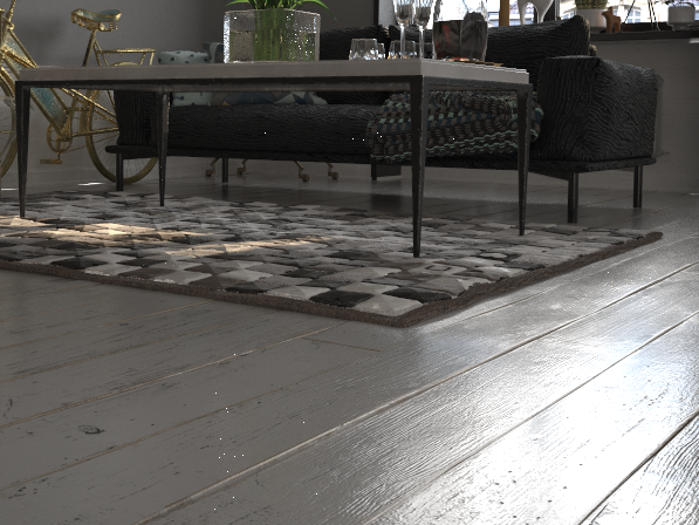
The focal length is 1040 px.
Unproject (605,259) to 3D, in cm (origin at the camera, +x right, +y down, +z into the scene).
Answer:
(66, -1, 278)

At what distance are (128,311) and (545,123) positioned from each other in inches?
87.5

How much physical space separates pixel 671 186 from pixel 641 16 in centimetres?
3206

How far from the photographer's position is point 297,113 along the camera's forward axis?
427 centimetres

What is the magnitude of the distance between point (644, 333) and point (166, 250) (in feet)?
4.07

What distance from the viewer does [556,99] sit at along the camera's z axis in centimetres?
368

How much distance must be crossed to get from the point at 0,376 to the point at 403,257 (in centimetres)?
133

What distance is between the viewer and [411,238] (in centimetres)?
303

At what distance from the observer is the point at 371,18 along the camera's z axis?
587 cm

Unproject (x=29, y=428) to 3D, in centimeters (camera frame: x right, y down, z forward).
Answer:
(-37, 19, 119)

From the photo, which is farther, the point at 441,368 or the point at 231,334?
the point at 231,334

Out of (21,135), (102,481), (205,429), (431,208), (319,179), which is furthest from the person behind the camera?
(319,179)

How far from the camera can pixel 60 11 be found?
5001 mm

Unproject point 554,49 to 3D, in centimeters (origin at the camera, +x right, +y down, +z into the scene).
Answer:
(83, -87, 425)

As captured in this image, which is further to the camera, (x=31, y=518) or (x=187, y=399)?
(x=187, y=399)

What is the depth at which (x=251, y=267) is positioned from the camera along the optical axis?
2306 millimetres

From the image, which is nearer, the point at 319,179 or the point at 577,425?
the point at 577,425

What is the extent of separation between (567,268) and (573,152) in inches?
48.9

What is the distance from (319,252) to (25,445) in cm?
153

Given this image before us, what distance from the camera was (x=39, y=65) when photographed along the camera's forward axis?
4.92m

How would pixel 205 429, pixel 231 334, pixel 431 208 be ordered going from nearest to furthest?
pixel 205 429
pixel 231 334
pixel 431 208

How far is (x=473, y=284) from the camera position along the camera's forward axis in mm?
2173

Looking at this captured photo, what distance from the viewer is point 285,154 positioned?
4.24 metres
